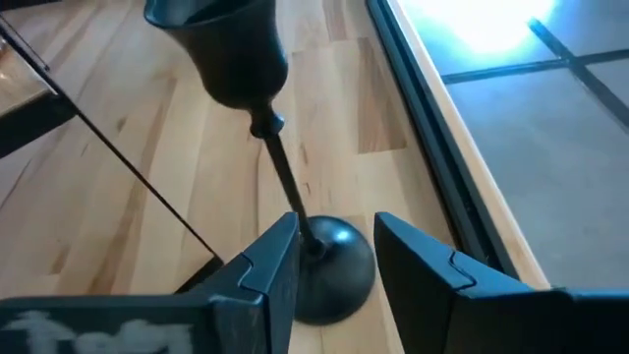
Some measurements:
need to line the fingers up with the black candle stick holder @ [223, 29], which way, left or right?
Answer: Going by the photo, left.
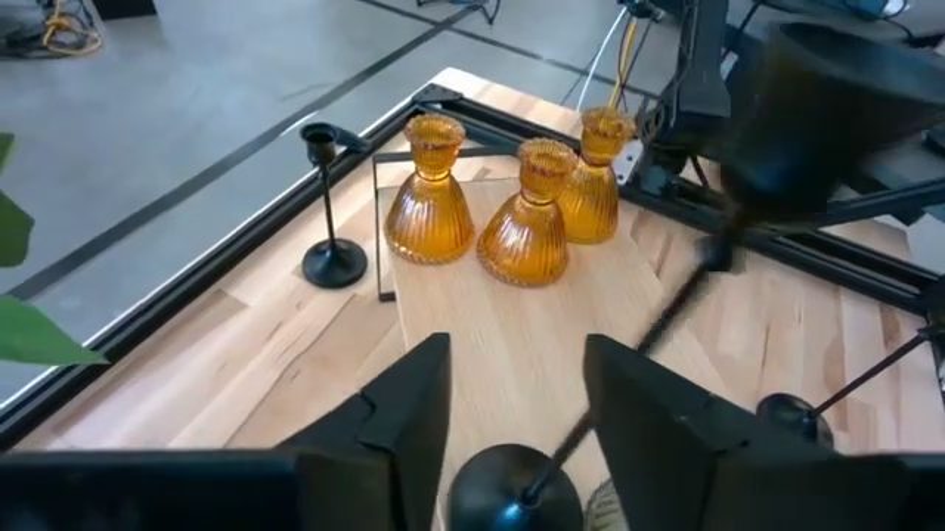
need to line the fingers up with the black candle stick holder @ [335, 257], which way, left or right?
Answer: Going by the photo, left.
